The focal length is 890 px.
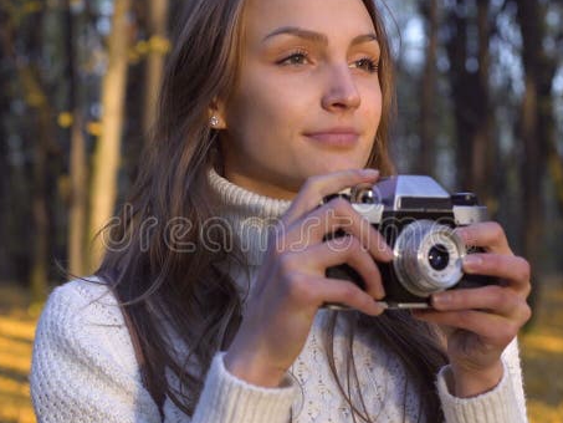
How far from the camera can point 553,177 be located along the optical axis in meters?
20.0

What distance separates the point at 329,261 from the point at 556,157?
63.7 feet

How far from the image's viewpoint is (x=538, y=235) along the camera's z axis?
560 inches

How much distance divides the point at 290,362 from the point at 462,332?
0.37 meters

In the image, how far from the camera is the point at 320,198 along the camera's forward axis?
154cm

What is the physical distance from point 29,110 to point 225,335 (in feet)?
81.8

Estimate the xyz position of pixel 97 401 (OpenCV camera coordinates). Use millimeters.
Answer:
(-334, 344, 1613)

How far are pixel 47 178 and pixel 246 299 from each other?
74.0 ft

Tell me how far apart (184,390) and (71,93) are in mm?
17126

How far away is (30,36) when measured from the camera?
70.7ft

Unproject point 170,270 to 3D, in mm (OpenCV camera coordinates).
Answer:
(-228, 122, 1832)

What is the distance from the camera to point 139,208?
196cm

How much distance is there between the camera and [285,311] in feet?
4.68

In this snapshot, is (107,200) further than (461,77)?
No

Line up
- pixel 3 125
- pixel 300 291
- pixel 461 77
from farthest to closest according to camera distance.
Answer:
pixel 3 125 → pixel 461 77 → pixel 300 291

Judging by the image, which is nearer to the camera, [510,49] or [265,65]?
[265,65]

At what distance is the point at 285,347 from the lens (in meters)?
1.43

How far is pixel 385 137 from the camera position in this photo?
7.00 feet

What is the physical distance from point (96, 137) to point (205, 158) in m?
9.48

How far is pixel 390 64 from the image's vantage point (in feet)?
6.80

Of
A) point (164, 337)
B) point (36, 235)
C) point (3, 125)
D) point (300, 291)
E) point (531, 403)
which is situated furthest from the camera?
point (3, 125)

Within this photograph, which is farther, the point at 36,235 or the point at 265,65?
the point at 36,235

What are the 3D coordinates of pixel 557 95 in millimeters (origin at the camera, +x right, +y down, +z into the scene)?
(6940, -2922, 22308)
